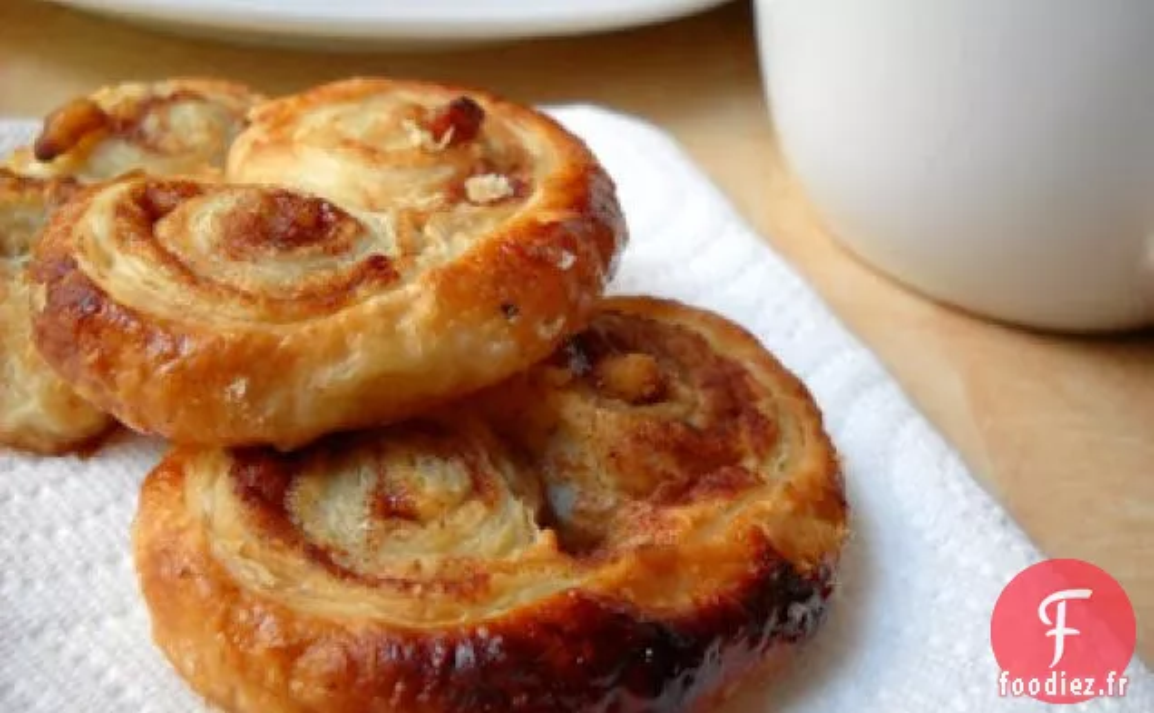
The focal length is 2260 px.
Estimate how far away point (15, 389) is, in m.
0.321
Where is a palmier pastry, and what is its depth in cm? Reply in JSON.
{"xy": [332, 265], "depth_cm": 30.4}
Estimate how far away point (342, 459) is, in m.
0.300
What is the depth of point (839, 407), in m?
0.350
